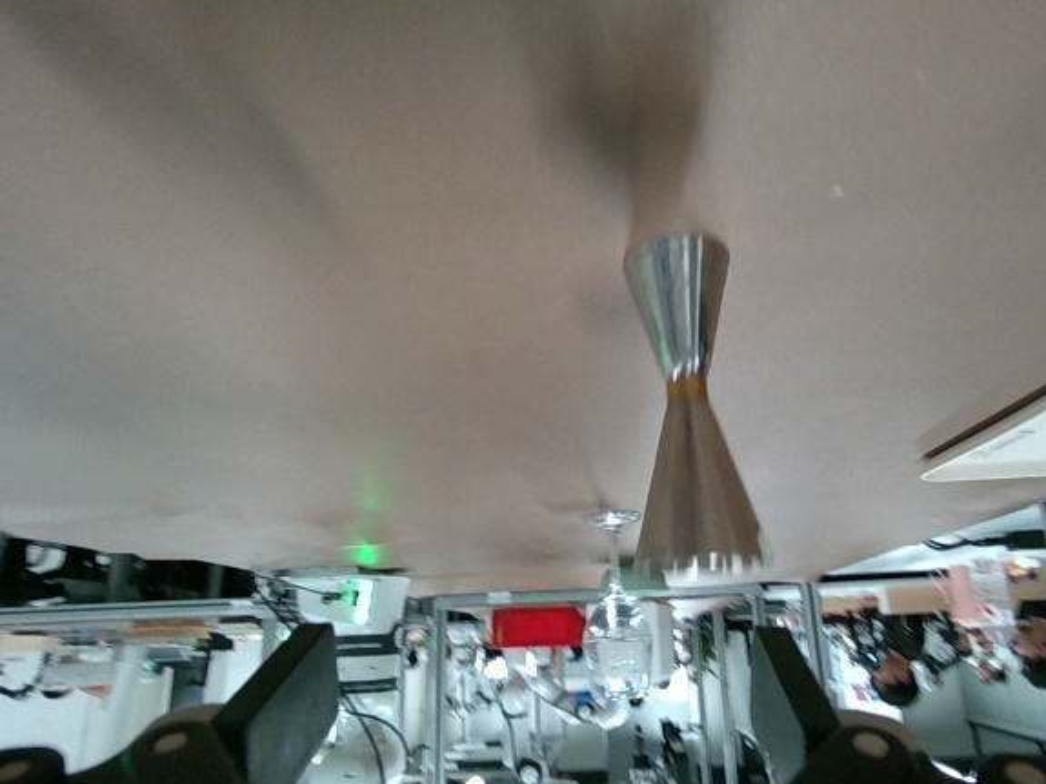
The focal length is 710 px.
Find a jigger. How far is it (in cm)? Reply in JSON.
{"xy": [683, 413], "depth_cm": 24.4}
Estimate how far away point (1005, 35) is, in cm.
16.9
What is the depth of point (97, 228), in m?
0.230
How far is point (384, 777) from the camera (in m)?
1.174
